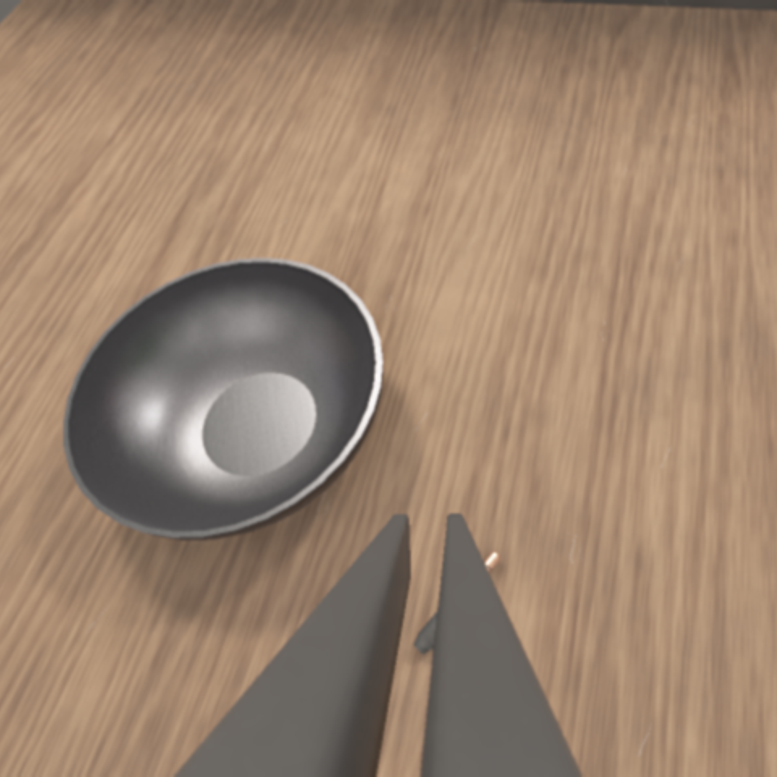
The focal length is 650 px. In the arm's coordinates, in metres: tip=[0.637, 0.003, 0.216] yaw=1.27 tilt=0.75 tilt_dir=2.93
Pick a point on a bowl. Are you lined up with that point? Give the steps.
Bowl: pixel (224, 400)
Going straight down, the gripper lands at: (498, 678)
Gap right in the image ~ -0.192 m
Gap up in the image ~ 0.186 m
Image right, in the arm's axes = (cos(yaw), sin(yaw)) = (cos(1.27), sin(1.27)) = (0.296, 0.955)
Image up, in the arm's axes = (-sin(yaw), cos(yaw)) = (-0.955, 0.296)
Move = gap right * image right + gap up * image up = -0.192 * (0.296, 0.955) + 0.186 * (-0.955, 0.296) = (-0.234, -0.128) m
Target = tip + move = (0.637, 0.003) + (-0.234, -0.128) = (0.403, -0.125) m
Length of the move = sqrt((-0.234)**2 + (-0.128)**2) = 0.267 m
Lined up (within 0.02 m)? 0.267 >= 0.02, so no
